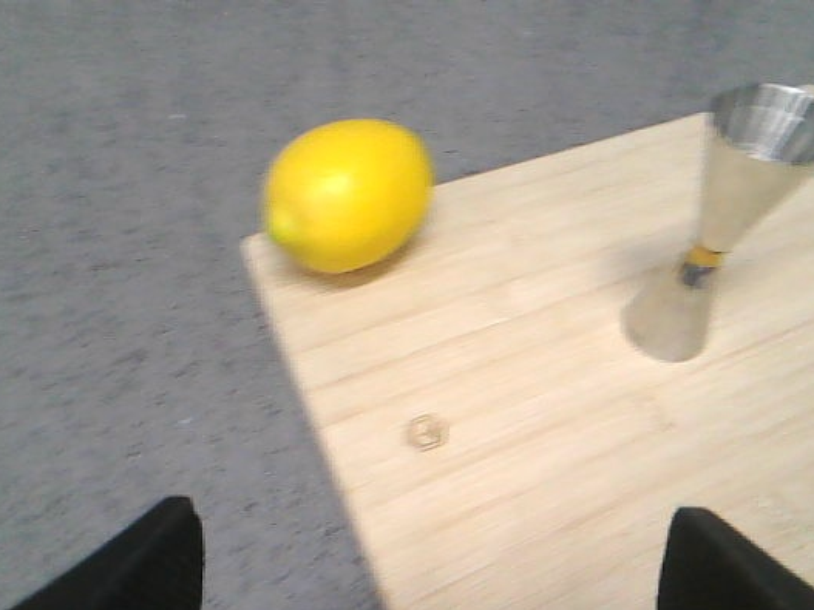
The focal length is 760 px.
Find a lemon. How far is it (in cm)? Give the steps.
Position in the image: (349, 186)
Edge pixels: (264, 196), (428, 196)
Apparent size = 428 - 264 = 164 px
Physical size ≈ 7.2 cm
Depth = focal length · physical size / apparent size = 760 · 7.2 / 164 = 33.4 cm
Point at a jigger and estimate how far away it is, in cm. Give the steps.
Position in the image: (771, 132)
Edge pixels: (630, 339), (798, 89)
Apparent size = √((798 - 630)² + (339 - 89)²) = 301 px
Physical size ≈ 12.3 cm
Depth = focal length · physical size / apparent size = 760 · 12.3 / 301 = 31.1 cm
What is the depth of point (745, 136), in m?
0.288
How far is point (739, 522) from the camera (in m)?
0.301
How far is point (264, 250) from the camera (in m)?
0.369
